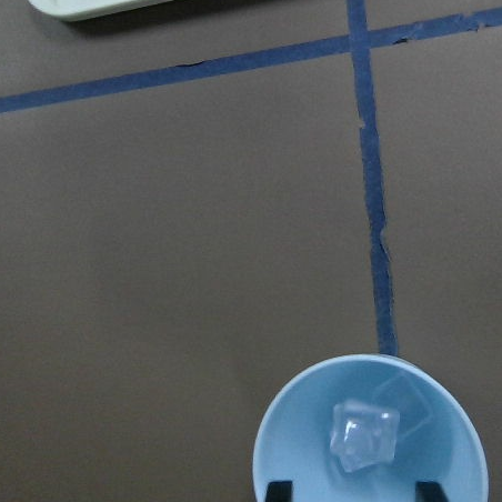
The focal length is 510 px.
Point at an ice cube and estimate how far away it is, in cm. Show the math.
Location: (364, 434)
Edge pixels: (331, 434), (395, 440)
Size in the image = √((395 - 331)² + (440 - 434)²) = 64 px
True size ≈ 2.9 cm
Distance from the camera = focal length · true size / size in the image = 510 · 2.9 / 64 = 23.1 cm
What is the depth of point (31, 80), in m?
0.307
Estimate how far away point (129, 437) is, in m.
0.273
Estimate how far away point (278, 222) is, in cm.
26.9
